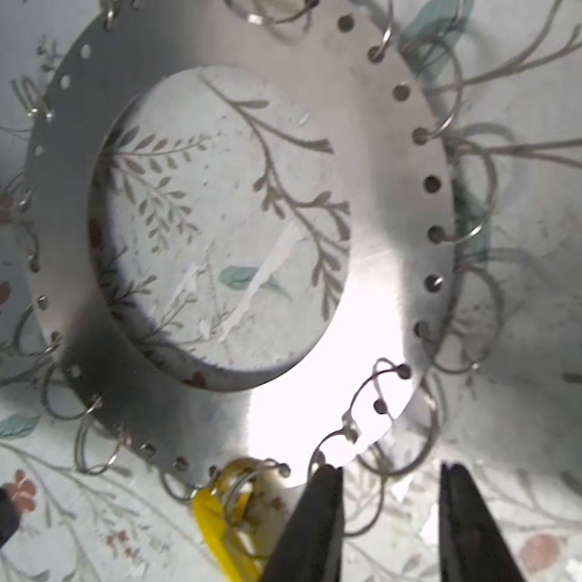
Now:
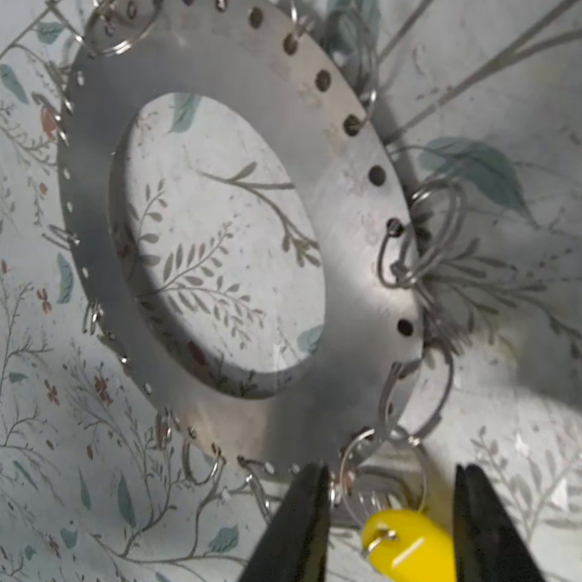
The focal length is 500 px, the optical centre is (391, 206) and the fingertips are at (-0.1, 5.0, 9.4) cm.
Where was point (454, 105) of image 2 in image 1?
[471, 160]
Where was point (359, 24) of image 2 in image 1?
[434, 56]
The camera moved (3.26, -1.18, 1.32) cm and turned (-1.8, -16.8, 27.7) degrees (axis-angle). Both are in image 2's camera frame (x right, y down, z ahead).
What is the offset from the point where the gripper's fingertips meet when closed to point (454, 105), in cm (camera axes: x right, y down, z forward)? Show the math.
Same point in image 1: (471, 160)
Lens distortion: small
Corrected for the turn = (471, 160) rotated by (1.8, 16.8, -27.7) degrees = (589, 68)
Disparity in x = 589 - 454 = 135 px
Pixels from centre = 589 - 391 = 198 px
Depth = (focal length × move right - pixels from centre × move ahead) / disparity = (500 × 3.26 - 198 × 1.32) / 135 = (1630 - 261.36) / 135 = 1368.64 / 135 = 10.1 cm
Right of the camera = (x - centre x) × depth / focal length = (454 - 391) × 10.1 / 500 = 1.3 cm
Down from the camera = (y - centre y) × depth / focal length = (105 - 206) × 10.1 / 500 = -2.0 cm
From the fingertips = (right, down, depth) - fingertips = (1.3, -2.0, 10.1) - (-0.1, 5.0, 9.4) = (1.4, -7.0, 0.7) cm
Between the fingers? no
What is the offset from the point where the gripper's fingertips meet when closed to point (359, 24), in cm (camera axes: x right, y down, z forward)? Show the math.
Same point in image 1: (434, 56)
Lens distortion: small
Corrected for the turn = (434, 56) rotated by (1.8, 16.8, -27.7) degrees = (499, -8)
Disparity in x = 499 - 359 = 140 px
Pixels from centre = 499 - 391 = 108 px
Depth = (focal length × move right - pixels from centre × move ahead) / disparity = (500 × 3.26 - 108 × 1.32) / 140 = (1630 - 142.56) / 140 = 1487.44 / 140 = 10.6 cm
Right of the camera ≈ -0.7 cm
Down from the camera ≈ -3.6 cm
From the fingertips = (right, down, depth) - fingertips = (-0.7, -3.6, 10.6) - (-0.1, 5.0, 9.4) = (-0.6, -8.6, 1.2) cm
Between the fingers? no
